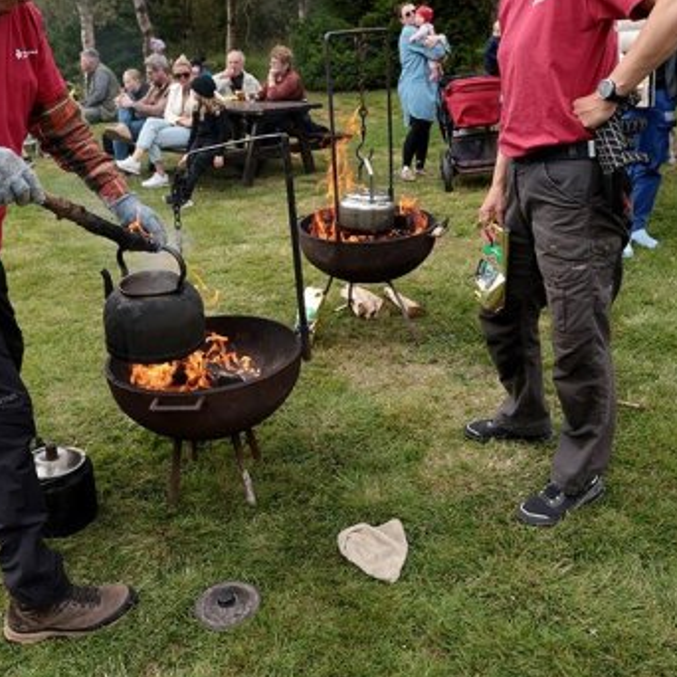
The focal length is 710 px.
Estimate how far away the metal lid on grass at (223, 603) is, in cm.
235.5
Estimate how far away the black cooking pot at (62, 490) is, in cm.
274.0
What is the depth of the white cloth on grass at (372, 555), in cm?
252.5
